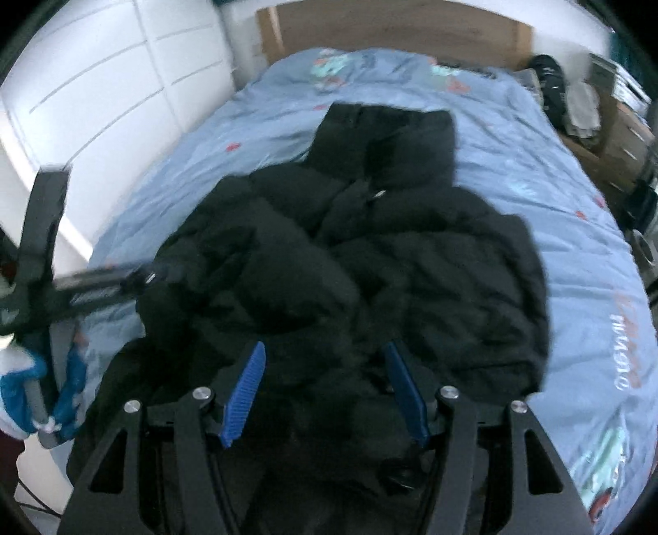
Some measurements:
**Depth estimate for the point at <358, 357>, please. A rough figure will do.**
about 0.18 meters

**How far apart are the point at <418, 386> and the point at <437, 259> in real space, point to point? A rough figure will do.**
about 0.16 meters

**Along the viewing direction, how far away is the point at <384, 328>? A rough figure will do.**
about 0.19 meters

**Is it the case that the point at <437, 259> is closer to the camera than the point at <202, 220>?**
yes

